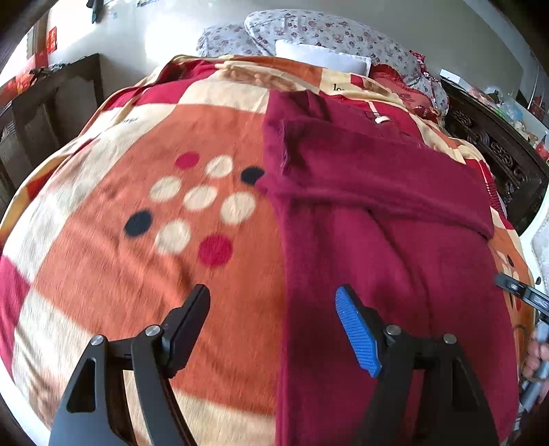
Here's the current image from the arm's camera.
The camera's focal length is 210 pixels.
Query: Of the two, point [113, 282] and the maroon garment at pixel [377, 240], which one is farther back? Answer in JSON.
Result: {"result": "maroon garment at pixel [377, 240]"}
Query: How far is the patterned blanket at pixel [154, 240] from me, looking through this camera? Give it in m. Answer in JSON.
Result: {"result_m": 0.159}
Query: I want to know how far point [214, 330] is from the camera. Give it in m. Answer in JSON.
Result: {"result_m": 0.126}
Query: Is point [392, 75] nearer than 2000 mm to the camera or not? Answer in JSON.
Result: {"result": true}
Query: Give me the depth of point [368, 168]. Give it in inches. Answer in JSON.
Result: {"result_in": 8.2}
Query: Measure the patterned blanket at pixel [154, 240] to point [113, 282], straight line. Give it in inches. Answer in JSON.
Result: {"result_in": 2.0}
